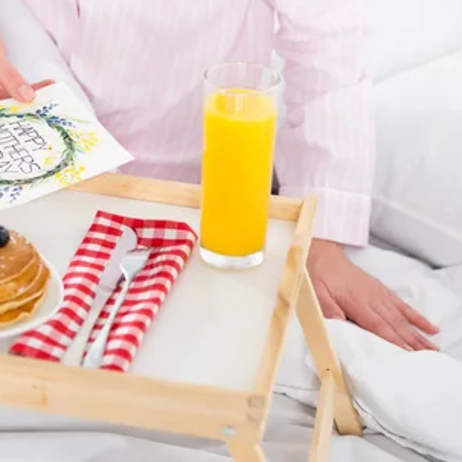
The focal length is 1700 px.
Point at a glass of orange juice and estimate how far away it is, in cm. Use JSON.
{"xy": [237, 162], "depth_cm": 132.8}
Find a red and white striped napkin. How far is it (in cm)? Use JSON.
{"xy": [136, 299], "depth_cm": 130.6}
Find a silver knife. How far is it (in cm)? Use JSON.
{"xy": [101, 295], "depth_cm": 133.2}
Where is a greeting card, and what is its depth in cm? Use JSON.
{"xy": [12, 151], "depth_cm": 148.1}
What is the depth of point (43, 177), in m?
1.45
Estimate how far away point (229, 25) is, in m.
1.74
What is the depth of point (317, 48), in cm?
164.8
